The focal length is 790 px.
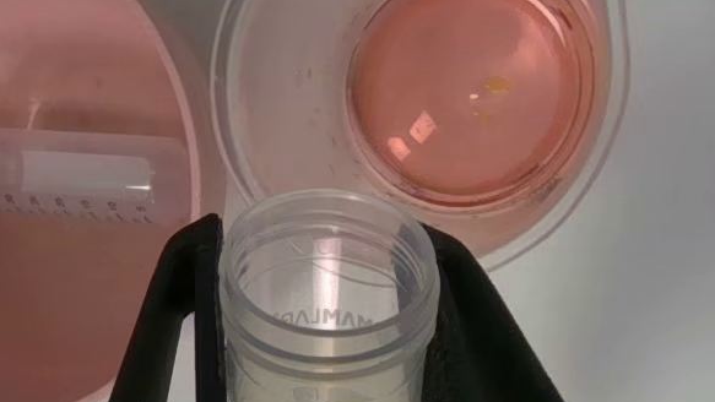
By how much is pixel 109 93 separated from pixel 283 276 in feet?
0.613

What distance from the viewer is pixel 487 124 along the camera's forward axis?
25.9 centimetres

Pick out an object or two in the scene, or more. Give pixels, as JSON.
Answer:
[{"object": "clear tube", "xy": [34, 178]}]

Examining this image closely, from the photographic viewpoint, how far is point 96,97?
284 mm

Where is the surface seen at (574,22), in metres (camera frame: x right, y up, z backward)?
(0.062, 0.052, -0.250)

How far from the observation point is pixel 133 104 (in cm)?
28.0

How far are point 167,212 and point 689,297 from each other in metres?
0.162

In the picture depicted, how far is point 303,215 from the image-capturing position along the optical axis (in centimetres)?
11.9

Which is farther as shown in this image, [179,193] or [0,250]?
[0,250]

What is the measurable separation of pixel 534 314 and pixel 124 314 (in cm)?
14.1

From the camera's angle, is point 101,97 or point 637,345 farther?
point 101,97

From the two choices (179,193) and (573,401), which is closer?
(179,193)

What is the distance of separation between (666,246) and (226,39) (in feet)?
0.503

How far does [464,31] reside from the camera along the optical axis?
258mm

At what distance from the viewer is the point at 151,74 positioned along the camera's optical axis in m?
0.275

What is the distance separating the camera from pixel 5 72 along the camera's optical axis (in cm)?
28.1

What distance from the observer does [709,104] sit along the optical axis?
0.247 m

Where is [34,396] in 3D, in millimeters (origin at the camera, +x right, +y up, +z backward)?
(-102, -62, -235)
